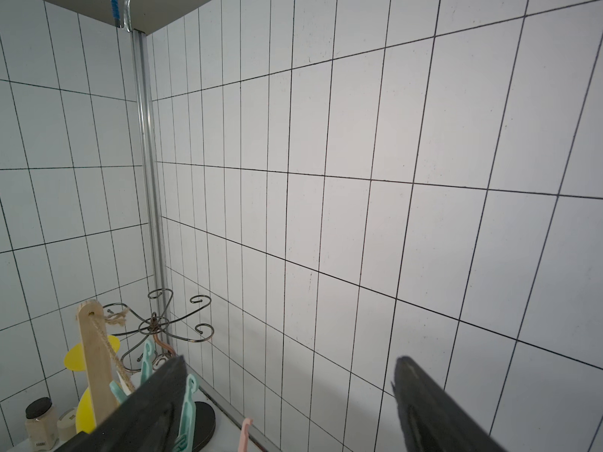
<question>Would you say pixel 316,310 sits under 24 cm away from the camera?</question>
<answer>No</answer>
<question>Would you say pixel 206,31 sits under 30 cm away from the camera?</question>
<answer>No</answer>
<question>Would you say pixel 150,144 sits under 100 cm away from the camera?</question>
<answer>Yes</answer>
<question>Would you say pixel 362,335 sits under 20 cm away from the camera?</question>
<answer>No</answer>
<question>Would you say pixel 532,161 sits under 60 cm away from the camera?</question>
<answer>Yes</answer>
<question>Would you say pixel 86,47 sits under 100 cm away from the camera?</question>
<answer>Yes</answer>
